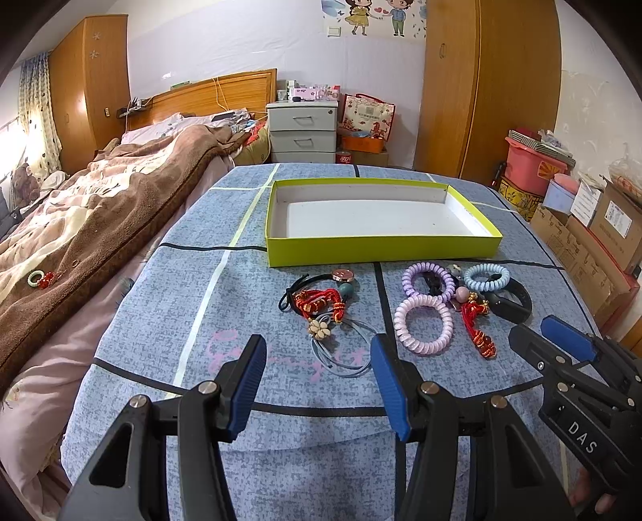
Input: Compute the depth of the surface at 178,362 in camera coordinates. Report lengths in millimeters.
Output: 159
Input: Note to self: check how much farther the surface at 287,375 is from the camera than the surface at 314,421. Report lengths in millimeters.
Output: 26
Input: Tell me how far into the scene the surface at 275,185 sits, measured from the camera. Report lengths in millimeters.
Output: 321
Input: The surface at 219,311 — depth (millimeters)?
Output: 198
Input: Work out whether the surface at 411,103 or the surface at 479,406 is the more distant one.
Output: surface at 411,103
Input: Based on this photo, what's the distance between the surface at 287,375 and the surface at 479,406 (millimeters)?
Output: 124
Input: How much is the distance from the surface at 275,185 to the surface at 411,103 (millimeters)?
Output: 1729
